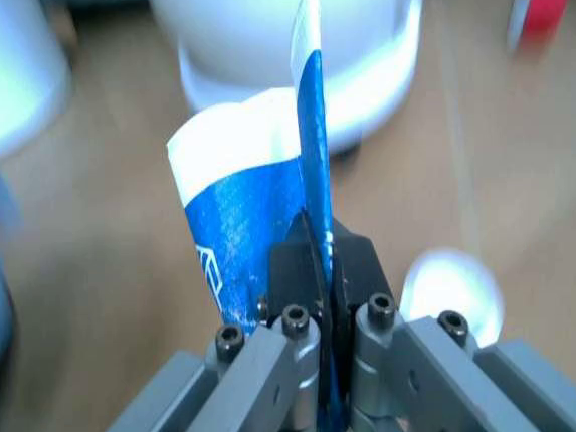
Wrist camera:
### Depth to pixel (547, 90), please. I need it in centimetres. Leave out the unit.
53.0

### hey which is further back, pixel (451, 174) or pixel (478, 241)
pixel (451, 174)

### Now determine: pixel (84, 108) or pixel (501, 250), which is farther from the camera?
pixel (84, 108)

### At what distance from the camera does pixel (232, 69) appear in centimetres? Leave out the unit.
42.0

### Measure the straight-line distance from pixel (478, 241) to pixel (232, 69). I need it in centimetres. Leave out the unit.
35.1

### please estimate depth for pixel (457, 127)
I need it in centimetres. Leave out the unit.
51.8

